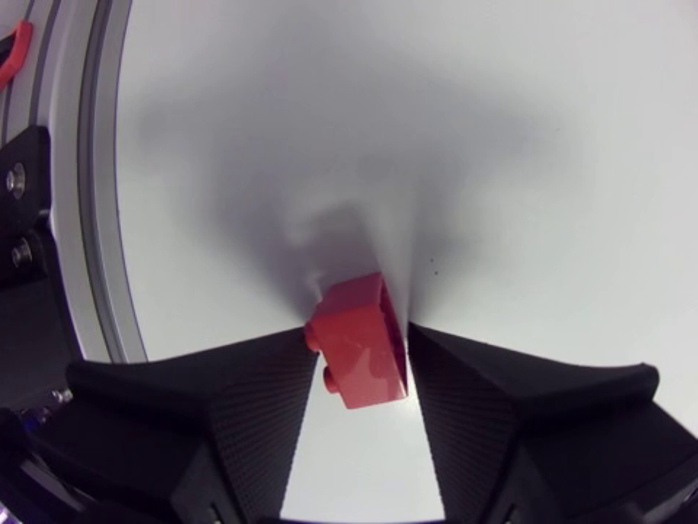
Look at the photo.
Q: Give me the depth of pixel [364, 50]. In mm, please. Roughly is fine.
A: 97 mm
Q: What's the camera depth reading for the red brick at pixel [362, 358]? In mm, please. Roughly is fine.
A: 88 mm
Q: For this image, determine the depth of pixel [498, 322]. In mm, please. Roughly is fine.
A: 112 mm
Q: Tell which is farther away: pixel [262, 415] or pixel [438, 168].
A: pixel [438, 168]
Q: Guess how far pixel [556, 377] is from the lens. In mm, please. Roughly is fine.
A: 59 mm
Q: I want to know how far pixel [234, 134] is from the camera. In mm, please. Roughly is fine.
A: 109 mm
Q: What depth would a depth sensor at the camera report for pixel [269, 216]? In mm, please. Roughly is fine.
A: 114 mm
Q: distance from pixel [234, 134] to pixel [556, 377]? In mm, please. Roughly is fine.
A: 123 mm
